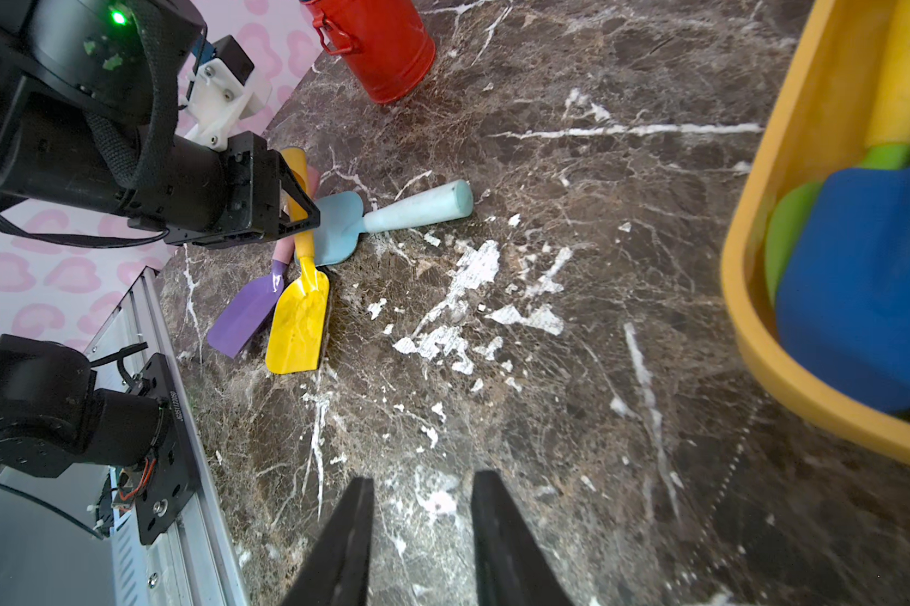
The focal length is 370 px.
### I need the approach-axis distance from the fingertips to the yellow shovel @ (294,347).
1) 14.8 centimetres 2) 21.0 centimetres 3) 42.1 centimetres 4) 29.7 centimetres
2

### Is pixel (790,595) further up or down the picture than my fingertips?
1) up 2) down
2

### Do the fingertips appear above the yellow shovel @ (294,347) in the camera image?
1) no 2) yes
1

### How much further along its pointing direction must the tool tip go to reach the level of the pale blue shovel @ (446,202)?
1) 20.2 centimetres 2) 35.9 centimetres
1

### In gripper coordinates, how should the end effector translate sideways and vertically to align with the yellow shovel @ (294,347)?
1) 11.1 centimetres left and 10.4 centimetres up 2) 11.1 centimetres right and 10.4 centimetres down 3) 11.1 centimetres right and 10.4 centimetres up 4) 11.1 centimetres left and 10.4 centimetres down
4

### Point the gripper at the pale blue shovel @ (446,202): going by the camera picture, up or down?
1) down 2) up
2

